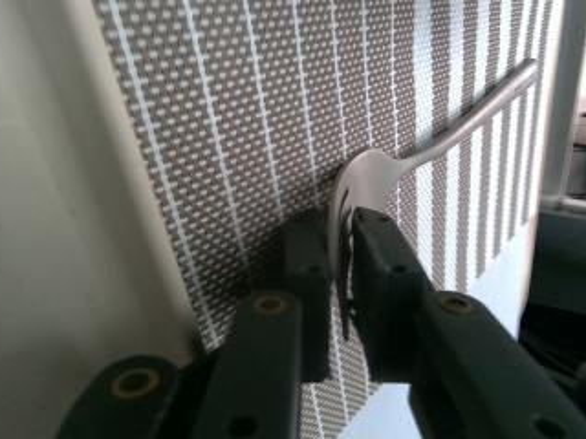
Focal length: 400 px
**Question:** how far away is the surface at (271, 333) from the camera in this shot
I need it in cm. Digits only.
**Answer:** 6.0

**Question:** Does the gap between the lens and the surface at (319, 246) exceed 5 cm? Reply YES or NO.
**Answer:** YES

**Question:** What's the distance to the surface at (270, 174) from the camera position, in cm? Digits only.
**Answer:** 9.3

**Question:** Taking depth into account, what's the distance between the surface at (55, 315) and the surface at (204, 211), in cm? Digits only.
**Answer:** 3.2

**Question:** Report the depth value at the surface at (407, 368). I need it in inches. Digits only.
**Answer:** 3.1

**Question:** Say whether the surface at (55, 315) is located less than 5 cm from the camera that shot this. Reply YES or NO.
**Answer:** NO

